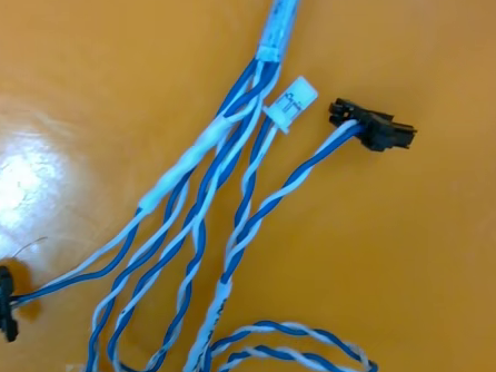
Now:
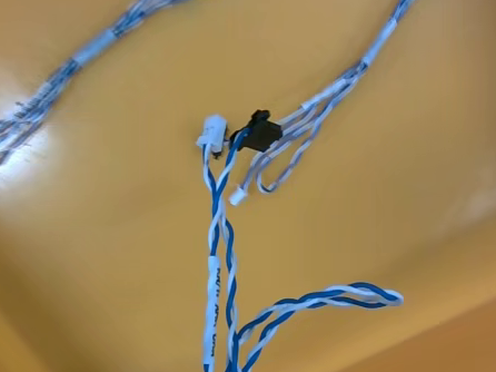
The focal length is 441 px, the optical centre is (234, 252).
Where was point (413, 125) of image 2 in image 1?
[432, 172]
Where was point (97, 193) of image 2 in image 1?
out of view
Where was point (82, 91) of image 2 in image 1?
out of view
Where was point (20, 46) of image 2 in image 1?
out of view
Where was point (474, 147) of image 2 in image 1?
out of view
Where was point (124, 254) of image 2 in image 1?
out of view
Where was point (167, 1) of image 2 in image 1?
out of view
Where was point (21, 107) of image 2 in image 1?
out of view
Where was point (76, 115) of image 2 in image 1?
out of view
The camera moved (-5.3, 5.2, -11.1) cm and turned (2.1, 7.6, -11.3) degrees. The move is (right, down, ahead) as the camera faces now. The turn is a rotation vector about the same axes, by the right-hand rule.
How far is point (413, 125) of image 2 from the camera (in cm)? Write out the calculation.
Same point in image 1: (432, 172)
Lens distortion: small
Without the rotation = (432, 172) rotated by (-2.1, -7.6, 11.3) degrees = (374, 225)
Disparity in y = 225 − 125 = 100 px
Pixels from centre = 225 − 252 = -27 px
Depth = (focal length × move down − pixels from centre × move ahead) / disparity = (441 × 5.2 − (-27) × (-11.1)) / 100 = (2293.2 − 299.7) / 100 = 1993.5 / 100 = 19.9 cm
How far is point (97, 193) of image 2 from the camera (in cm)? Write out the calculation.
Same point in image 1: out of view, so can't triangulate
Depth ≈ 20.3 cm
